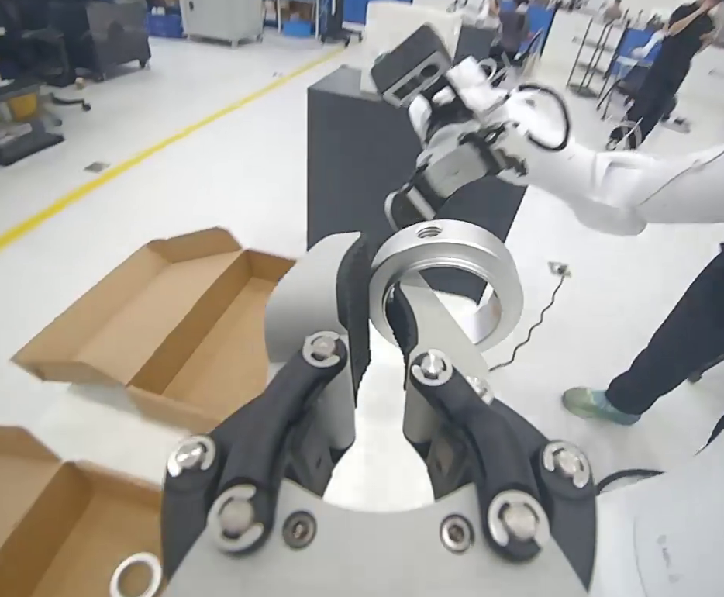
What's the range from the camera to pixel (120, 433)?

50.5 centimeters.

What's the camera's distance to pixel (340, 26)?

553.9 centimeters.

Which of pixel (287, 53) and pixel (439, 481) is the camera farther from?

Pixel (287, 53).

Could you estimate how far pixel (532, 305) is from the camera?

181.3 centimeters.

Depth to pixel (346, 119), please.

110.2 centimeters.

